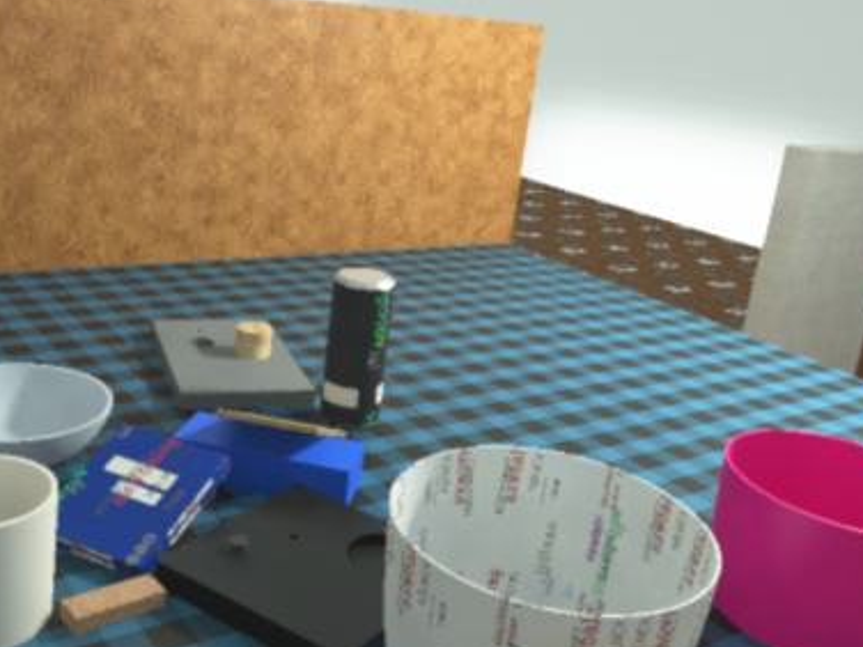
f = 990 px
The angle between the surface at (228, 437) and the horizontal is 2°.
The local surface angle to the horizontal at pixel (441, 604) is 87°.
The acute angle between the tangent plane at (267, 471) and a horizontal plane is 90°.
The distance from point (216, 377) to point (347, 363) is 14 centimeters.
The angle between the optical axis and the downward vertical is 72°.
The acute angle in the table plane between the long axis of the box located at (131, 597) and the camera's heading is 45°.
